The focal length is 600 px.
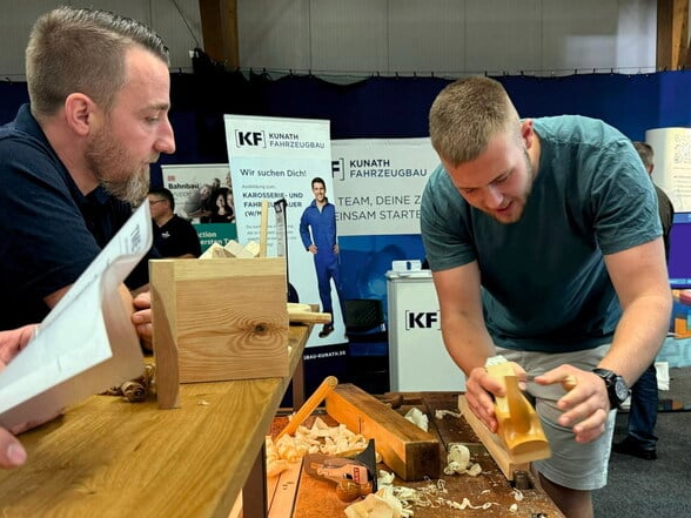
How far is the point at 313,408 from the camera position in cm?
218

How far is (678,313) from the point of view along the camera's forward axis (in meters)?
5.97

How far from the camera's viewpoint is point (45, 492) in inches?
19.6

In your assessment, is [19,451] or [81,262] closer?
[19,451]

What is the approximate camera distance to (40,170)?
1.05 meters

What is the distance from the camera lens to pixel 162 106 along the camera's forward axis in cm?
130

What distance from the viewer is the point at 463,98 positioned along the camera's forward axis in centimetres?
156

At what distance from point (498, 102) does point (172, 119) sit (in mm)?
4551

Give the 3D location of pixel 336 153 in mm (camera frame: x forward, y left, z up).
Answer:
(5828, 85, 1026)

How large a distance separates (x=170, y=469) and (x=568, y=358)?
180cm

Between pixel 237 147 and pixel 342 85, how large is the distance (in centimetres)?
192

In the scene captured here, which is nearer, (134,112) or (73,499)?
(73,499)

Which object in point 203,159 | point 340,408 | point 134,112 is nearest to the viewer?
point 134,112

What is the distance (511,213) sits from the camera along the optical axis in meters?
1.72

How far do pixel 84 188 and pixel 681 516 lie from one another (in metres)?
3.14

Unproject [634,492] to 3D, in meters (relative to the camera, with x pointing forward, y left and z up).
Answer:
(3.24, -1.56, -1.26)

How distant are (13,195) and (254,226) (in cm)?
357

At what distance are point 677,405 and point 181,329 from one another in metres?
4.66

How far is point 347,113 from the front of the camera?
600 centimetres

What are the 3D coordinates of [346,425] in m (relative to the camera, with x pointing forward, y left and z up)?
(2.22, 0.00, -0.62)

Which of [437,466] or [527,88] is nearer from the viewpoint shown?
[437,466]

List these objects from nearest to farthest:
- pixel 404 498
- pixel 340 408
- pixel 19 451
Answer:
1. pixel 19 451
2. pixel 404 498
3. pixel 340 408

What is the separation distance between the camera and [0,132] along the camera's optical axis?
109 centimetres
